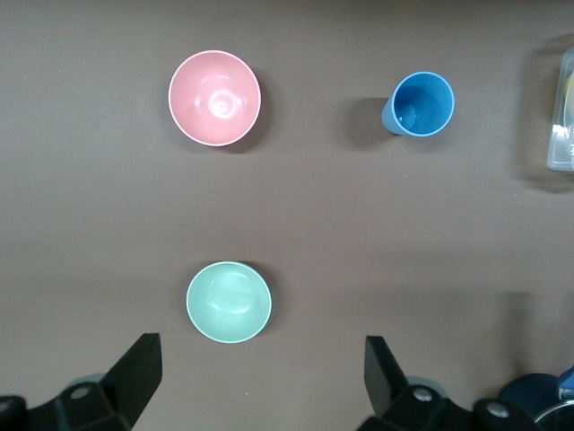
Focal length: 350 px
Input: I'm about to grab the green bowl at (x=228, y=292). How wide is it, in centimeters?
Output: 13.5
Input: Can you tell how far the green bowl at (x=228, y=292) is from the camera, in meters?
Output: 0.591
